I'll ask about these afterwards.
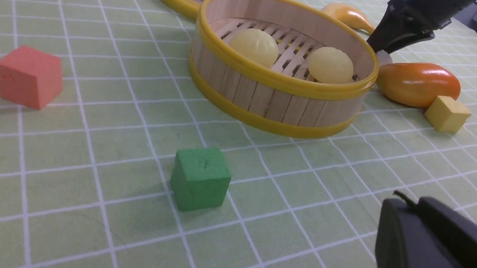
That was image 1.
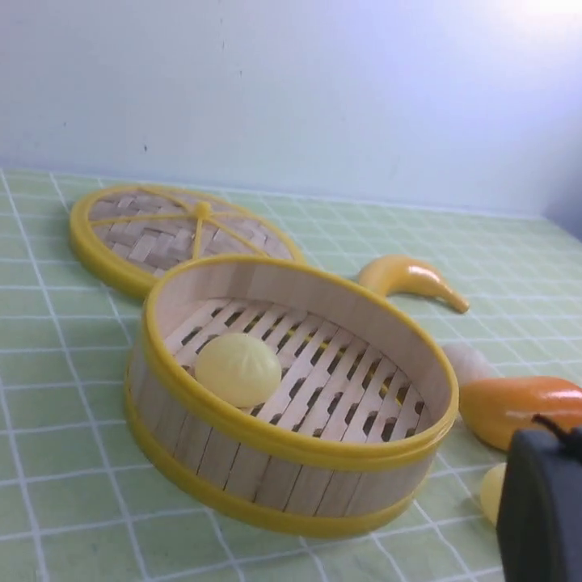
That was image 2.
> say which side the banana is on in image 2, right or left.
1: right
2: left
1
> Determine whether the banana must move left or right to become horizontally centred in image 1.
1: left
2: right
1
